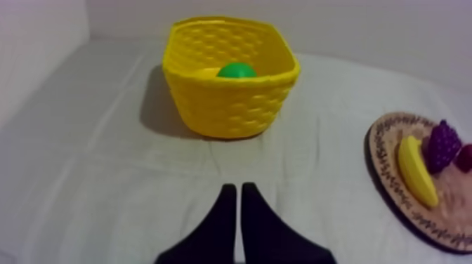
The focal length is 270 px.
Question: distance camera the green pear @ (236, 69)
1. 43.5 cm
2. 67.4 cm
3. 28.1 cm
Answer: 1. 43.5 cm

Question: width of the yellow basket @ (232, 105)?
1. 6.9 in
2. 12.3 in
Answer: 1. 6.9 in

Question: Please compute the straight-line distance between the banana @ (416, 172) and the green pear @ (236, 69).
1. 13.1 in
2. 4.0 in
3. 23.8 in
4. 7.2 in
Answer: 1. 13.1 in

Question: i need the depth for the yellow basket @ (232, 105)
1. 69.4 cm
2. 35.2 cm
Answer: 2. 35.2 cm

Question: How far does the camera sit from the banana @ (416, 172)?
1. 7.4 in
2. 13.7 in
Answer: 2. 13.7 in

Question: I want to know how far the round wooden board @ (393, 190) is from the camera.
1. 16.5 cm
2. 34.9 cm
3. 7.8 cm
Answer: 2. 34.9 cm

